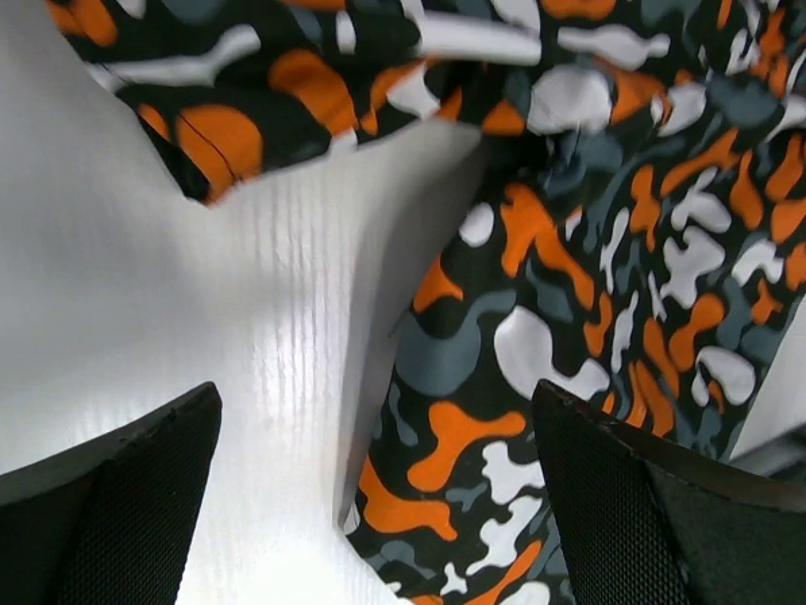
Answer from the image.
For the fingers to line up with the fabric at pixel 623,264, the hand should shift 5.1 inches right.
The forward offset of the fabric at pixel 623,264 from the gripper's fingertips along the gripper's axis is 4.6 inches.
